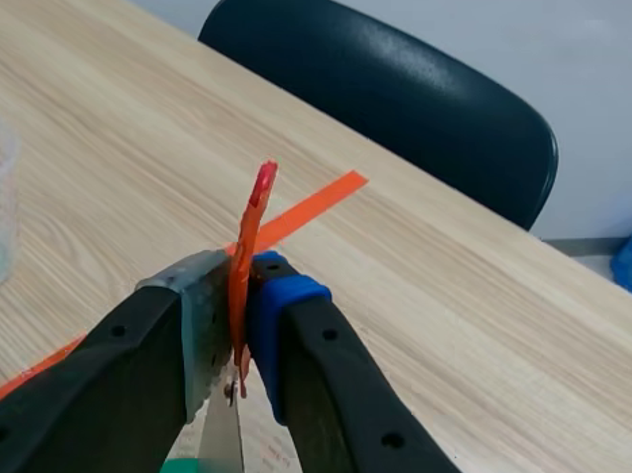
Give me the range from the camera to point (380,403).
2.8in
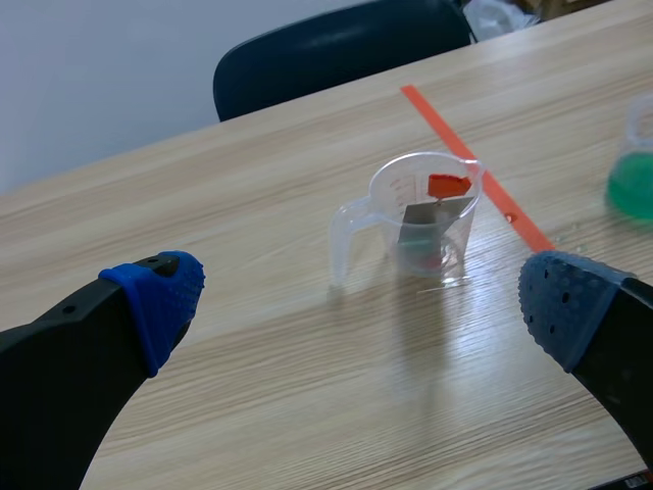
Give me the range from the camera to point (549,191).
16.4in
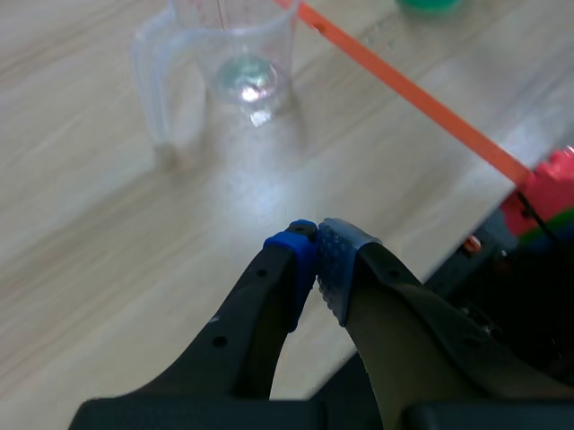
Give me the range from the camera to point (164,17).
8.9in
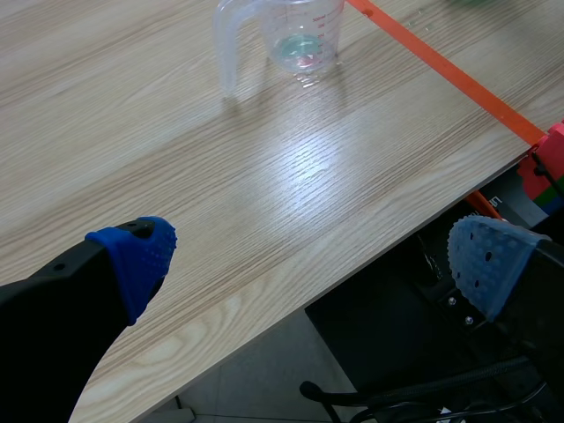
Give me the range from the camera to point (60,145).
13.5in
